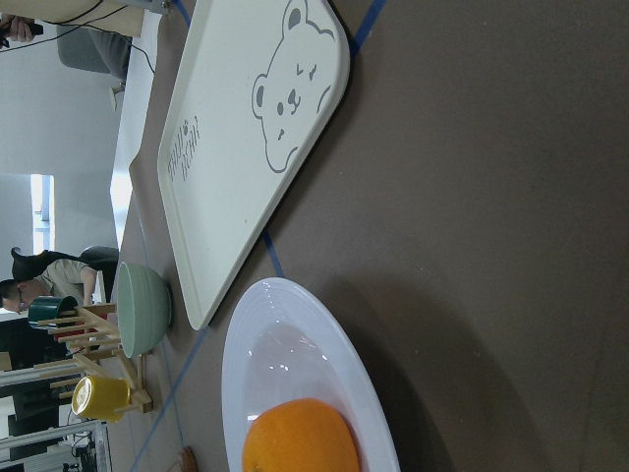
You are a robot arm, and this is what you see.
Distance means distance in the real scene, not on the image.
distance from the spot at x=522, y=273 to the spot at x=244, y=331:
8.7 in.
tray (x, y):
x=247, y=158
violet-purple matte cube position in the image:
Not in frame.
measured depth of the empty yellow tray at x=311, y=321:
Not in view.
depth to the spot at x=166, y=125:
23.0 in.
